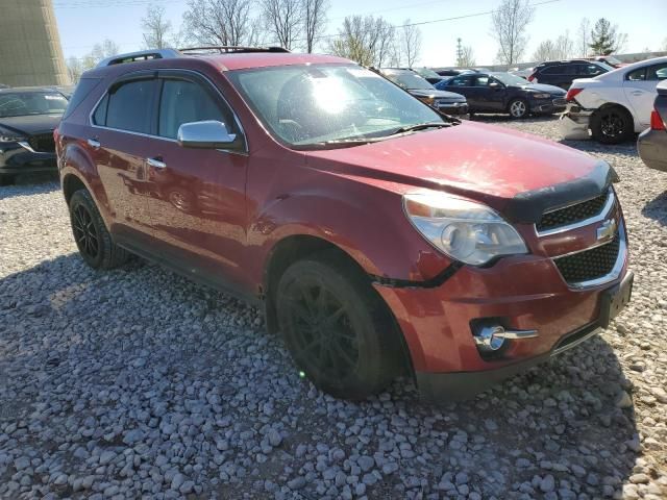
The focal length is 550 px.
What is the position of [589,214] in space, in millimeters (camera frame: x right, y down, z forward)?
(1215, -171, 2629)

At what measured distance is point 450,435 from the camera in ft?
8.73

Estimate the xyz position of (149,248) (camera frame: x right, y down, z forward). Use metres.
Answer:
(-1.42, -0.01, 4.27)

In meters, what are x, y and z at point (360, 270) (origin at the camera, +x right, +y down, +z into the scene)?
(0.13, 0.10, 2.69)

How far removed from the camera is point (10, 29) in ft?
150

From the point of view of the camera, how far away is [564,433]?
262cm

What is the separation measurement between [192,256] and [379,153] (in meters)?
1.60

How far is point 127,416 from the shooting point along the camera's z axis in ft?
9.83

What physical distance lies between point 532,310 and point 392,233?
0.67 metres

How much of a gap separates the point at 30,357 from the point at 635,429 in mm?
3659

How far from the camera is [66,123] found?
5.16m

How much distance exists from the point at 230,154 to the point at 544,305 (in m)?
1.92

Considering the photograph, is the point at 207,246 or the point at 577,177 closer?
the point at 577,177

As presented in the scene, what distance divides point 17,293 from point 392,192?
408 centimetres

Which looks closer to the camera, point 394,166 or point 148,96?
point 394,166

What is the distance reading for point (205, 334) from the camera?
387 cm

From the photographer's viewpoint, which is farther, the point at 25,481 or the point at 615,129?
the point at 615,129

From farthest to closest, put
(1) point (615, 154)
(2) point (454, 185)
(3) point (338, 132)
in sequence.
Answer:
(1) point (615, 154) > (3) point (338, 132) > (2) point (454, 185)

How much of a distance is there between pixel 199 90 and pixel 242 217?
1.02 m

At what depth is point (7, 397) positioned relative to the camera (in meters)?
3.29

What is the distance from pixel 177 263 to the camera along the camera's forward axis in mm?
3965

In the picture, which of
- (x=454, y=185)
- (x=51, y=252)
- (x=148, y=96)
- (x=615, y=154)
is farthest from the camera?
(x=615, y=154)

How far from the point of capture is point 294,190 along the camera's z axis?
2.88 m
